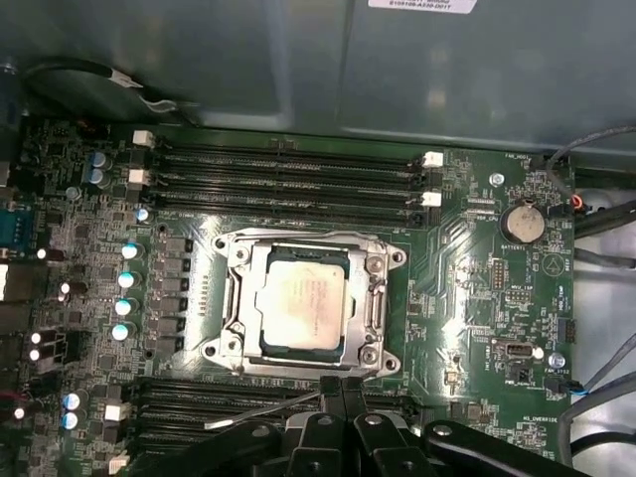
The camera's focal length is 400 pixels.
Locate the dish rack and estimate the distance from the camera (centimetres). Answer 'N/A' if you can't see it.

N/A

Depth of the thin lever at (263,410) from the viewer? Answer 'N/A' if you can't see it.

Depth: 20 centimetres.

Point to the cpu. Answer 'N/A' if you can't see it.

(307,301)

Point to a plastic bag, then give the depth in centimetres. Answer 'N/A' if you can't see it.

N/A

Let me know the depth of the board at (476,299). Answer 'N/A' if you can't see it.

Roughly 21 centimetres from the viewpoint.

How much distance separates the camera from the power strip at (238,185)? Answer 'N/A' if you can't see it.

N/A

